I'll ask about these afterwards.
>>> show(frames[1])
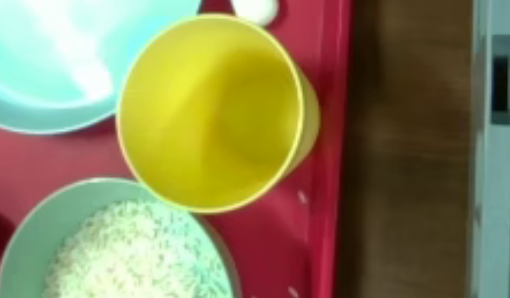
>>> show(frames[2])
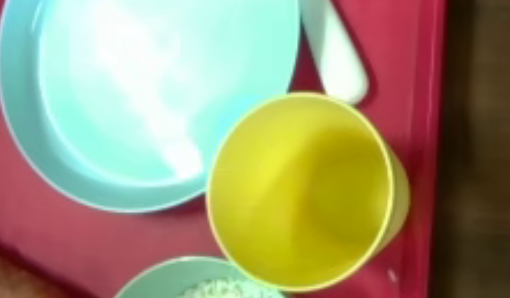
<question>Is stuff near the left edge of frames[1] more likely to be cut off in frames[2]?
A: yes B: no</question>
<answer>B: no</answer>
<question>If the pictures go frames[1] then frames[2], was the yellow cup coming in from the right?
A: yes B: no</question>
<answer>B: no</answer>
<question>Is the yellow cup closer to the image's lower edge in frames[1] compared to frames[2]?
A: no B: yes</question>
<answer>A: no</answer>
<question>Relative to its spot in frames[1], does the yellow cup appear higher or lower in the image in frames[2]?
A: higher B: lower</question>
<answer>B: lower</answer>
